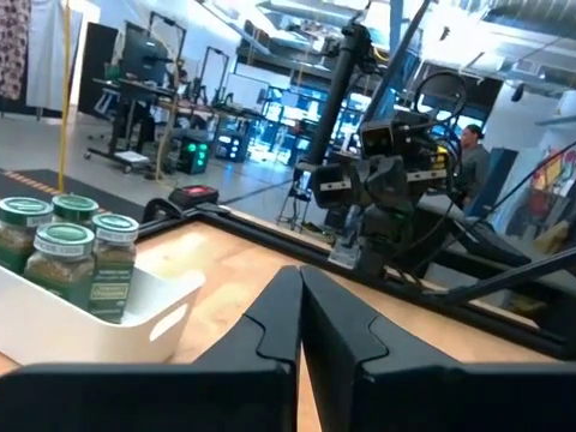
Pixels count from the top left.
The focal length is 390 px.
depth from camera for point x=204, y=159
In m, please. 4.79 m
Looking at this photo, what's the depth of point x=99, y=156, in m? 4.65 m
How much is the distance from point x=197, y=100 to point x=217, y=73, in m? 0.44 m
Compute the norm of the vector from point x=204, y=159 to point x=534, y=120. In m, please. 4.12 m
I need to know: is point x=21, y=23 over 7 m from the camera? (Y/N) N
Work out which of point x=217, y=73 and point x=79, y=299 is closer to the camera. Point x=79, y=299
